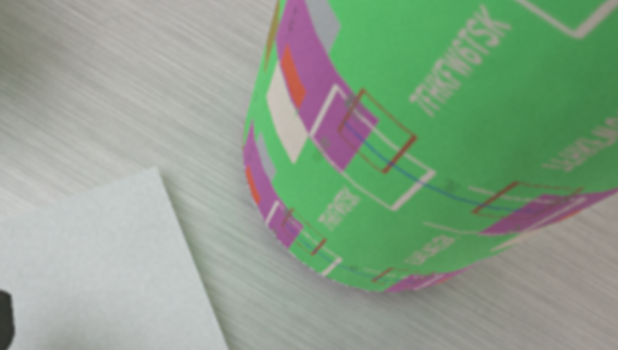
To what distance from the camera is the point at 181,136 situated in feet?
0.535

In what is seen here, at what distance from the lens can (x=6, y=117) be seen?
15.9 centimetres

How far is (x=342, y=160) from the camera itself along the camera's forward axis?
0.104 metres

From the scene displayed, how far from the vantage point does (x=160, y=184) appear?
15.6 cm

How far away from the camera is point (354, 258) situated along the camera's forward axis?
5.35 inches

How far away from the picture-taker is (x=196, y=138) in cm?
16.4

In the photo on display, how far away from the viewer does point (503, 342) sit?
0.162 meters
